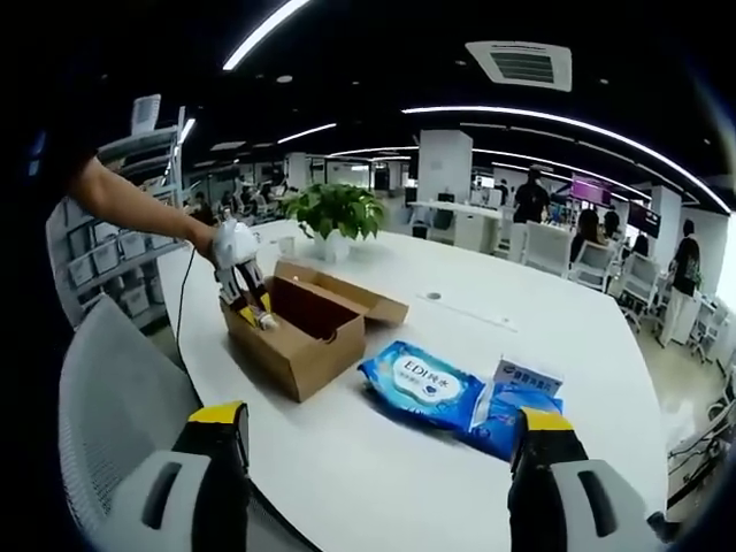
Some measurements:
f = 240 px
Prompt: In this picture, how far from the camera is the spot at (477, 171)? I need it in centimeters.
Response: 539.8 cm.

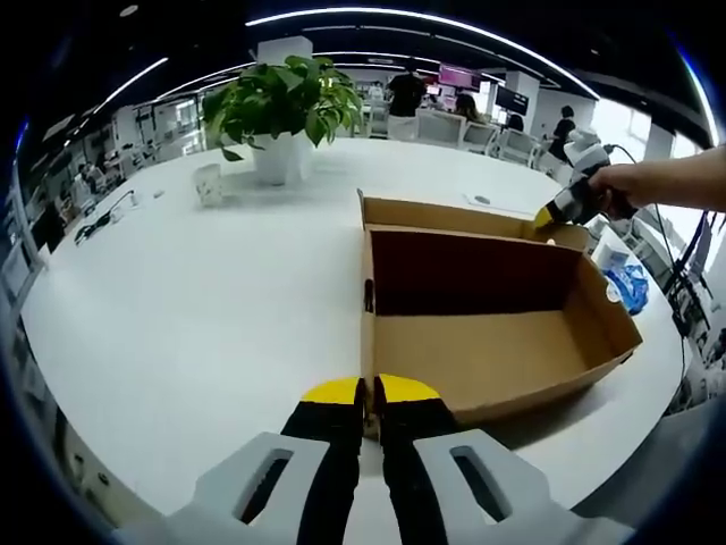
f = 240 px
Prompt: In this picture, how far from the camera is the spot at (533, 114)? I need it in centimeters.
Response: 436.3 cm.

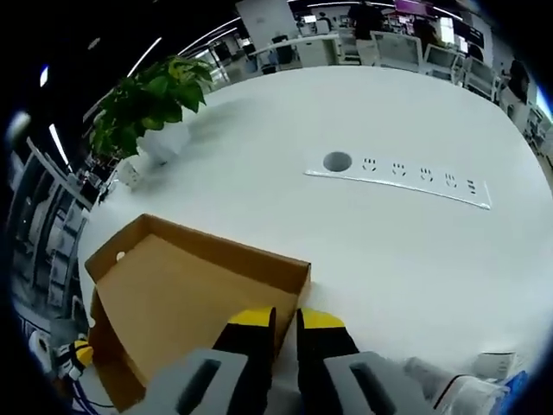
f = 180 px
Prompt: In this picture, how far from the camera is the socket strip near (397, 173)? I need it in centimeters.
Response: 20.4 cm.

